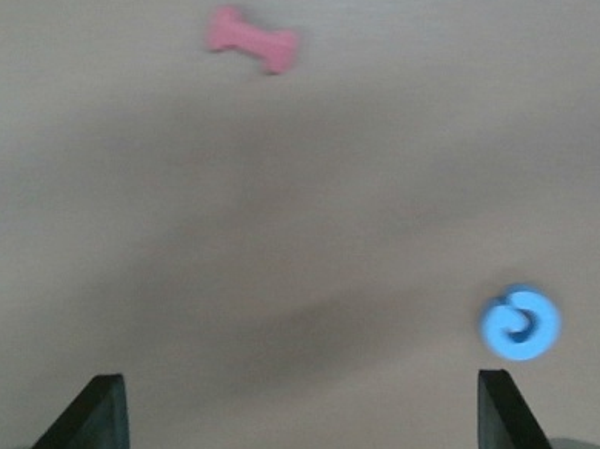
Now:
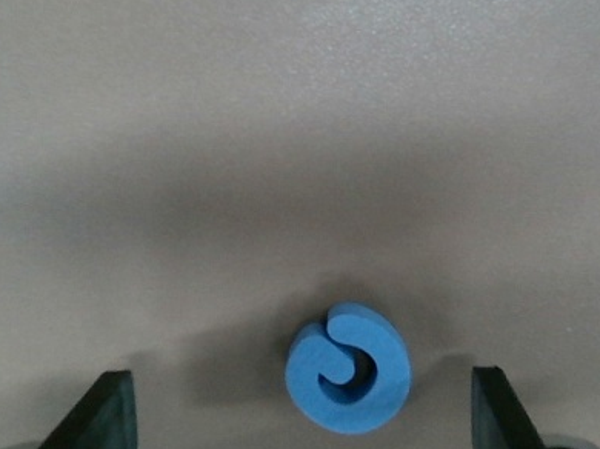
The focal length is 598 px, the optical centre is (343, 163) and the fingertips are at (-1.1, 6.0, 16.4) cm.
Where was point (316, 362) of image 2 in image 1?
[499, 321]
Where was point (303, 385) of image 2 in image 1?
[492, 334]
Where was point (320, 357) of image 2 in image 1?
[502, 317]
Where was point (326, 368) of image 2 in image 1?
[507, 323]
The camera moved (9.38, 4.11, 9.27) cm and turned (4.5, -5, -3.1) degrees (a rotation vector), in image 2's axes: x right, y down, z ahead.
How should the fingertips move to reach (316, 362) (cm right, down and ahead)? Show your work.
Same point in image 1: (499, 321)
Lens distortion: small
Without the rotation = (499, 321) rotated by (-4.5, 5, 3.1) degrees = (550, 388)
Parallax in x = 550 - 316 = 234 px
Pixels from centre = 550 - 343 = 207 px
Depth = (focal length * move right - pixels from centre * move ahead) / parallax = (598 * 9.38 - 207 * 9.27) / 234 = (5609.24 - 1918.89) / 234 = 3690.35 / 234 = 15.8 cm
Right of the camera = (x - centre x) * depth / focal length = (316 - 343) * 15.8 / 598 = -0.7 cm
Down from the camera = (y - centre y) * depth / focal length = (362 - 163) * 15.8 / 598 = 5.3 cm
Offset = (right, down, depth) - fingertips = (-0.7, 5.3, 15.8) - (-1.1, 6.0, 16.4) = (0.4, -0.7, -0.6) cm
Between the fingers? yes
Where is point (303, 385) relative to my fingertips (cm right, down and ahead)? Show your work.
Same point in image 1: (492, 334)
Lens distortion: small
Without the rotation = (492, 334) rotated by (-4.5, 5, 3.1) degrees = (542, 401)
Parallax in x = 542 - 303 = 239 px
Pixels from centre = 542 - 343 = 199 px
Depth = (focal length * move right - pixels from centre * move ahead) / parallax = (598 * 9.38 - 199 * 9.27) / 239 = (5609.24 - 1844.73) / 239 = 3764.51 / 239 = 15.8 cm
Right of the camera = (x - centre x) * depth / focal length = (303 - 343) * 15.8 / 598 = -1.1 cm
Down from the camera = (y - centre y) * depth / focal length = (385 - 163) * 15.8 / 598 = 5.9 cm
Offset = (right, down, depth) - fingertips = (-1.1, 5.9, 15.8) - (-1.1, 6.0, 16.4) = (0.0, -0.1, -0.6) cm
Between the fingers? yes
